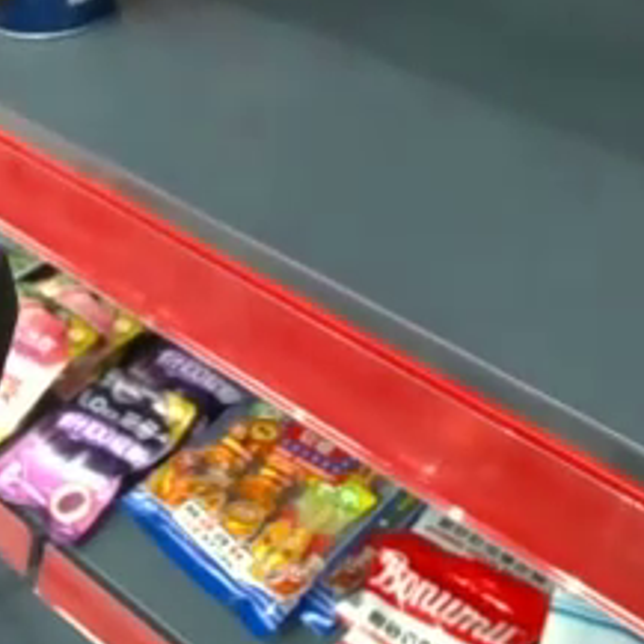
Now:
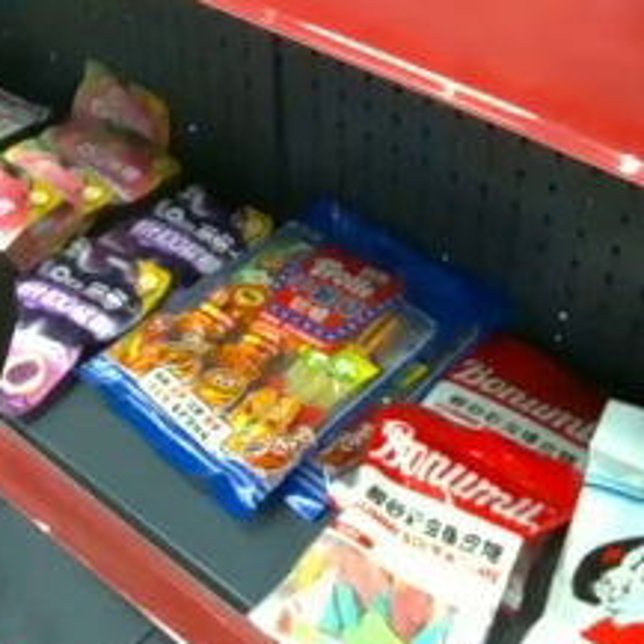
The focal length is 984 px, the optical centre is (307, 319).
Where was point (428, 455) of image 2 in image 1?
[420, 583]
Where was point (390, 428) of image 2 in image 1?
[387, 556]
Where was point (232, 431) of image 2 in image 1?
[254, 560]
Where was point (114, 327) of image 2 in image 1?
[148, 457]
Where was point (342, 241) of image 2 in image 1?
hidden
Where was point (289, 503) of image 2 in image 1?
[303, 620]
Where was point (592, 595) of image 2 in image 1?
out of view
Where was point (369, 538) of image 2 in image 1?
out of view
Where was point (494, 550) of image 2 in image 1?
out of view
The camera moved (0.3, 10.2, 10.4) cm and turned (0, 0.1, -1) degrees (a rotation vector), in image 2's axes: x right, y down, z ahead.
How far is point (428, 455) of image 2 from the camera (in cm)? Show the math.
In image 1: (420, 583)
Lens distortion: small
Without the rotation = (420, 583) rotated by (0, -0.1, 1) degrees = (414, 585)
Shift in y = 585 - 455 = 130 px
Pixels from centre = 585 - 319 = 266 px
Depth = (focal length * move down - pixels from centre * move ahead) / shift = (984 * 10.2 - 266 * 10.4) / 130 = (10036.8 - 2766.4) / 130 = 7270.4 / 130 = 55.9 cm
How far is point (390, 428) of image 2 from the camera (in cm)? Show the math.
In image 1: (387, 556)
Lens distortion: small
Without the rotation = (387, 556) rotated by (0, -0.1, 1) degrees = (381, 557)
Shift in y = 557 - 428 = 129 px
Pixels from centre = 557 - 319 = 238 px
Depth = (focal length * move down - pixels from centre * move ahead) / shift = (984 * 10.2 - 238 * 10.4) / 129 = (10036.8 - 2475.2) / 129 = 7561.6 / 129 = 58.6 cm
